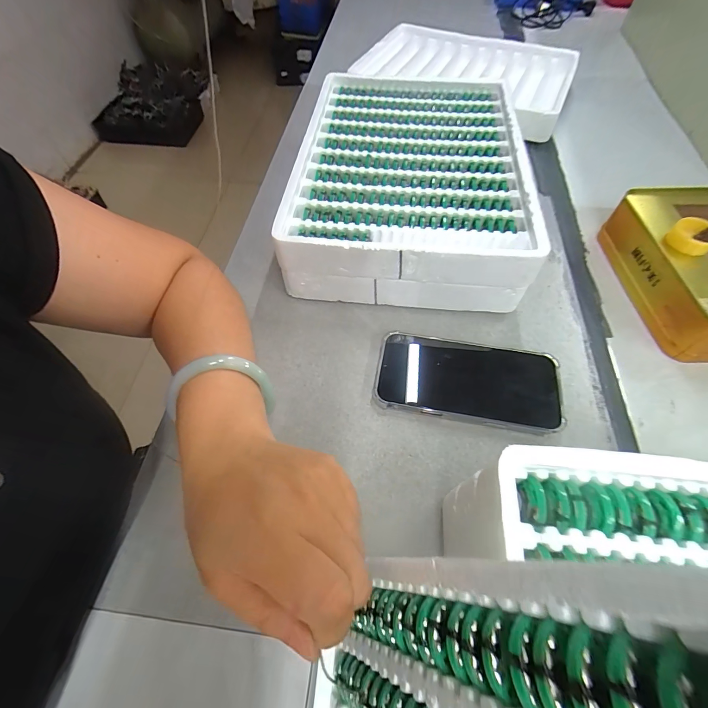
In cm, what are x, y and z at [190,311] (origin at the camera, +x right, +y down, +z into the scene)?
(-12.8, -3.3, 27.7)

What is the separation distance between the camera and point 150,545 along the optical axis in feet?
0.866

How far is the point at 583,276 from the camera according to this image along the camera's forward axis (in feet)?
1.366

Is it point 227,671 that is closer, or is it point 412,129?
point 227,671

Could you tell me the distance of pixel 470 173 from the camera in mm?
389

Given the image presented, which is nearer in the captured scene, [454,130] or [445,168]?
[445,168]

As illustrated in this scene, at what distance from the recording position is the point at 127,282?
246mm

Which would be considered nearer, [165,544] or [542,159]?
[165,544]

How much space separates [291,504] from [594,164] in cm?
121.0

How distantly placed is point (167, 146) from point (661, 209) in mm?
2395

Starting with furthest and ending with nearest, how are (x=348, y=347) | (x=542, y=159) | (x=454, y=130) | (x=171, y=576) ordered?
(x=542, y=159) → (x=454, y=130) → (x=348, y=347) → (x=171, y=576)

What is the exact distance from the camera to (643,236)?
0.380 metres

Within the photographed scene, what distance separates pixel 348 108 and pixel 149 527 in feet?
1.701

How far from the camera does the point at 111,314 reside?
0.248 metres

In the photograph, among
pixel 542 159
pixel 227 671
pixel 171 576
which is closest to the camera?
pixel 227 671

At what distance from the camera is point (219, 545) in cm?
14.2

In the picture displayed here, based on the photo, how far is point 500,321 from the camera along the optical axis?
37.3 centimetres

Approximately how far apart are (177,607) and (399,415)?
0.705 ft

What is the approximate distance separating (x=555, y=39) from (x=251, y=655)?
133.4 cm

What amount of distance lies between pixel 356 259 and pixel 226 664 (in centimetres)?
31.7

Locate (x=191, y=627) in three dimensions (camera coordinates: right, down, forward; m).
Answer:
(-0.110, 0.185, 0.240)

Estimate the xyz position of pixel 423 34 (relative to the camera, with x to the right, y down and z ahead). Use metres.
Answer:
(0.133, -0.613, 0.680)

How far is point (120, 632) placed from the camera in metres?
0.238
